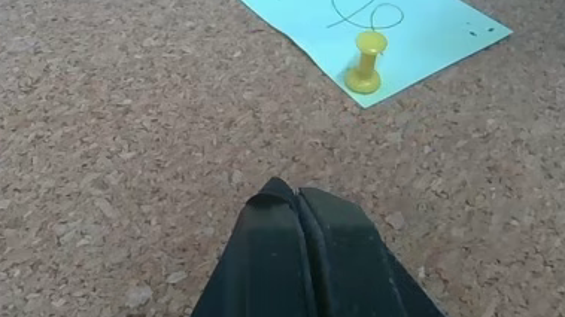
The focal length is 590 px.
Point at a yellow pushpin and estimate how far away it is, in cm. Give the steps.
Location: (363, 81)
Endpoints: (360, 93), (371, 30)
Span in pixels = √((371 − 360)² + (93 − 30)²) = 64 px
Real span ≈ 1.4 cm
Depth = focal length × real span / span in pixels = 590 × 1.4 / 64 = 12.9 cm
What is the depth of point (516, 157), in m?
0.12
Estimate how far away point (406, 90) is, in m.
0.13
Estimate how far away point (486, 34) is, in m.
0.15
